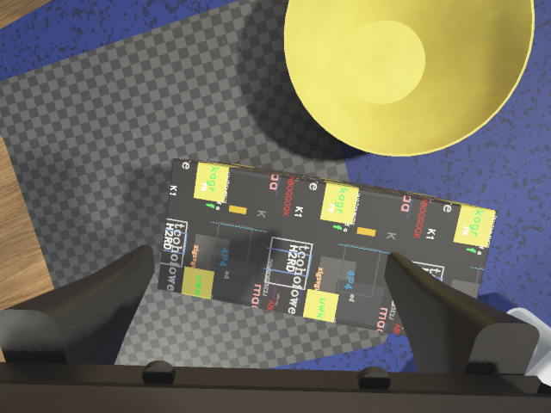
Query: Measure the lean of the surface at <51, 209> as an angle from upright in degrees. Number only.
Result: 90
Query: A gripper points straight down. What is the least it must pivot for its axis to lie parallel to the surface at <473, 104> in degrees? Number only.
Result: 33
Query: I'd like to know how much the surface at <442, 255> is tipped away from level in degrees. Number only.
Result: 0
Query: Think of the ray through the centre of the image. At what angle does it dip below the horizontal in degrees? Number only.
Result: 82
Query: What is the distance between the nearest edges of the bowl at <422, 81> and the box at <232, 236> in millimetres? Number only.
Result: 20
